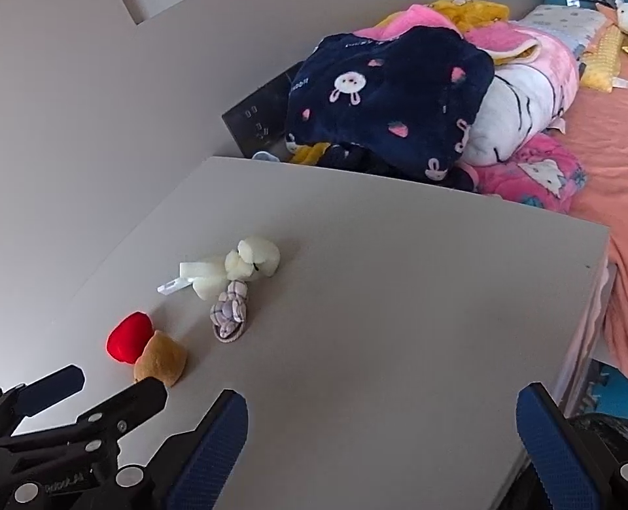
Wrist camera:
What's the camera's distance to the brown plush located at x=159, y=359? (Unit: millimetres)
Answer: That's 257mm.
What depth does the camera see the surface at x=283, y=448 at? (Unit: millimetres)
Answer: Close to 202mm.
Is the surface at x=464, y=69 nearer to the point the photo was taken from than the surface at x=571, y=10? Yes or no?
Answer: Yes
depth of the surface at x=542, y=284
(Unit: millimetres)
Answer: Estimated at 203mm.
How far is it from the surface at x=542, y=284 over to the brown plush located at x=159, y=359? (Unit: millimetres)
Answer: roughly 251mm
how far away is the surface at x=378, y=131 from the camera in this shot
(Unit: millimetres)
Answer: Looks like 446mm.
